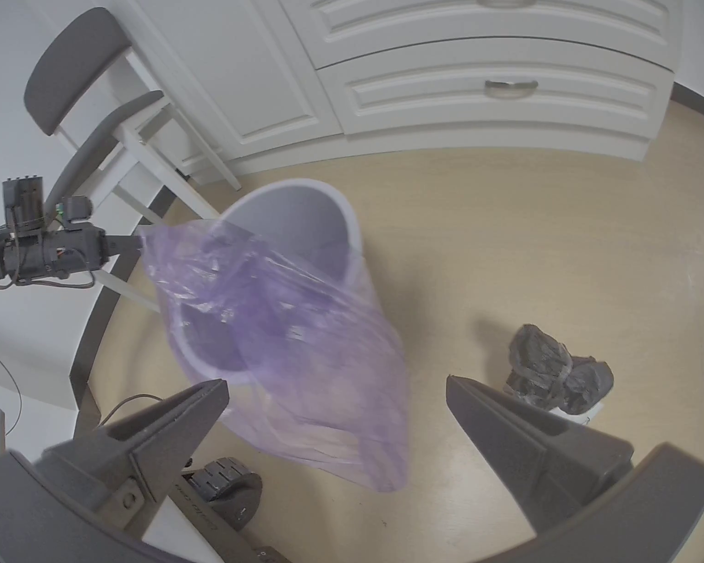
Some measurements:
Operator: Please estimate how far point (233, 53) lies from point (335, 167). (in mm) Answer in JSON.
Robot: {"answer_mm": 404}
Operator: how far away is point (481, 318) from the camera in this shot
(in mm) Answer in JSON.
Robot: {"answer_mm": 353}
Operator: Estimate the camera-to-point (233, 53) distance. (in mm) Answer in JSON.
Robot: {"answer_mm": 365}
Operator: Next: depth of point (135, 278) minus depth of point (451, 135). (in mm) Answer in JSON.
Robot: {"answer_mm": 309}
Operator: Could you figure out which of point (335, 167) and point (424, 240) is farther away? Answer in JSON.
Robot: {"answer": "point (335, 167)"}
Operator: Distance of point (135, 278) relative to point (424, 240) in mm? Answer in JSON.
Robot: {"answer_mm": 1146}
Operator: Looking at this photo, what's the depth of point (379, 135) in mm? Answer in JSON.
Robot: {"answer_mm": 544}
